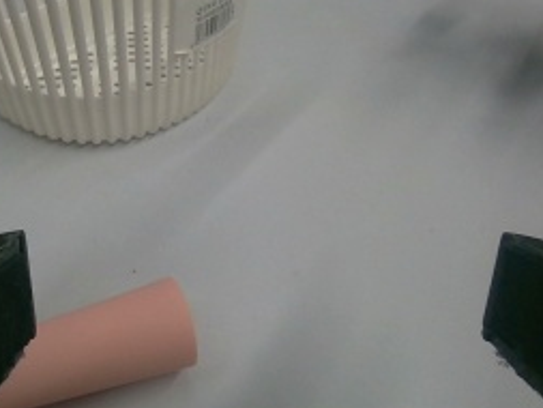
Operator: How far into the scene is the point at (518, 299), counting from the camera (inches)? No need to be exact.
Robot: Approximately 3 in.
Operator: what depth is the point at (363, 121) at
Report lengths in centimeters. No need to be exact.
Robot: Close to 28 cm.
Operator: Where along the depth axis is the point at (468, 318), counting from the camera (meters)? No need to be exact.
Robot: Depth: 0.20 m.
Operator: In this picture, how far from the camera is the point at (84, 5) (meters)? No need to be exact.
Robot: 0.17 m, roughly.
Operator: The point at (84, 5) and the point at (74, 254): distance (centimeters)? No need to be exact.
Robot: Straight line: 10 cm.
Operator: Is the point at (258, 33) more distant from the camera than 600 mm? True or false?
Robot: false
